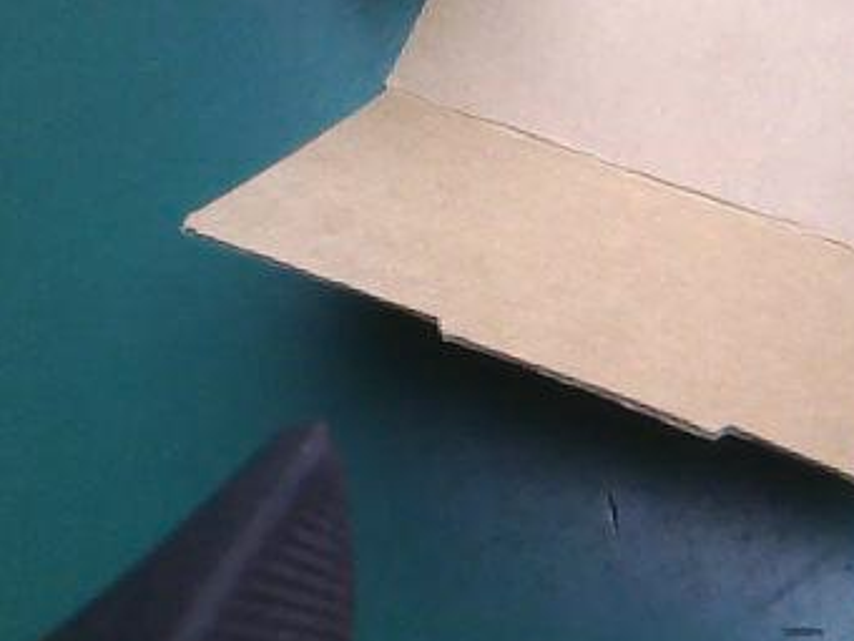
the box seen at (714, 144) forward offset from the jaw tips along the gripper's pointing direction: 21 centimetres
